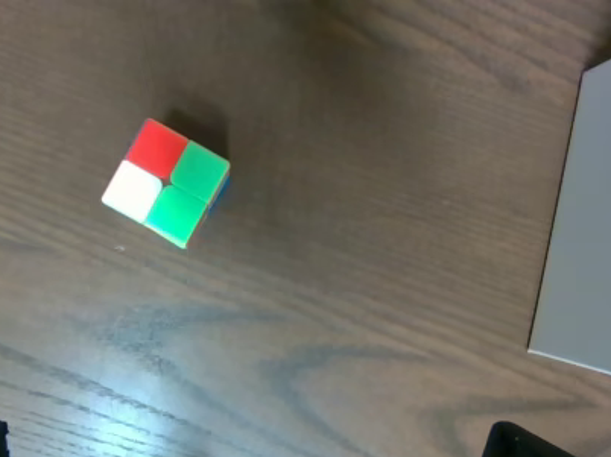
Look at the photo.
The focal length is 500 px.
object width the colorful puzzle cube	4.8 cm
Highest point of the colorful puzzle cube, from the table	5.1 cm
